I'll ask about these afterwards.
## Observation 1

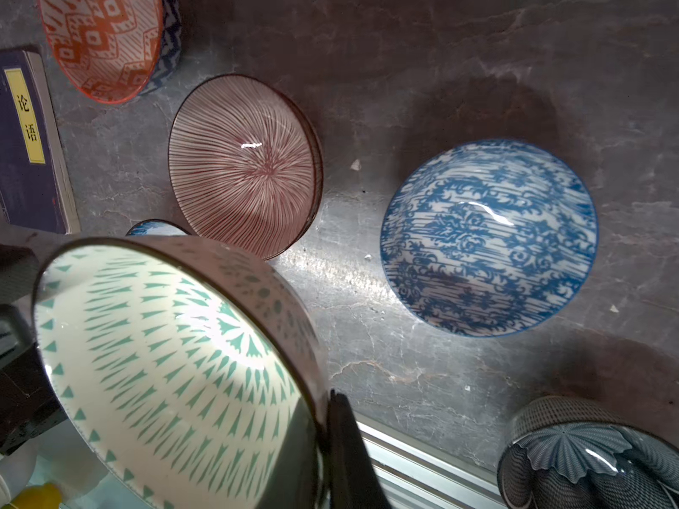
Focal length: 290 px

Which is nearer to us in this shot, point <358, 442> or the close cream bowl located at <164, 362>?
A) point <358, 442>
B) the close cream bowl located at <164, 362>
A) point <358, 442>

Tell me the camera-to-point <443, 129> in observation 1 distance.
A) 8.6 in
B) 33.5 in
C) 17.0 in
A) 8.6 in

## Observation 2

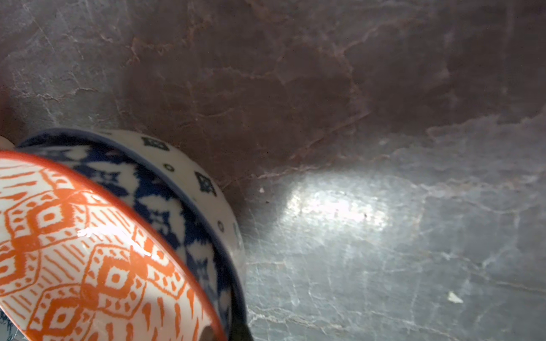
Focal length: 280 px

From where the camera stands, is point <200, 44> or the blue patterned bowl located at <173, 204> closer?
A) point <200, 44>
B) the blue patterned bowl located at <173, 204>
B) the blue patterned bowl located at <173, 204>

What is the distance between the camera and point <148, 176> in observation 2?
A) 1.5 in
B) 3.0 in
B) 3.0 in

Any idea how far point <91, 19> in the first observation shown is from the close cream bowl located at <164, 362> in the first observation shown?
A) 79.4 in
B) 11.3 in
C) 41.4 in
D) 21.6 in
B) 11.3 in

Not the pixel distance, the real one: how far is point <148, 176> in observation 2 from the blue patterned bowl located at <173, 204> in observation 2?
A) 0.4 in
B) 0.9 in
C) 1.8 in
A) 0.4 in

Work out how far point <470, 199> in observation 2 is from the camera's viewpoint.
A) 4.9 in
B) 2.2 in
A) 4.9 in

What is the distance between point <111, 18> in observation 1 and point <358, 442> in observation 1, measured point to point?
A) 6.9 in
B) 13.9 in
B) 13.9 in

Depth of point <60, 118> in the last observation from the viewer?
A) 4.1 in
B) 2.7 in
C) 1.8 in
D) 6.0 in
D) 6.0 in

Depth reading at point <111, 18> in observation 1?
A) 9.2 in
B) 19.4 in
A) 9.2 in

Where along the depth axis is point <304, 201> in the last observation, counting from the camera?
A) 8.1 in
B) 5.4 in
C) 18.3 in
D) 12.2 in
B) 5.4 in

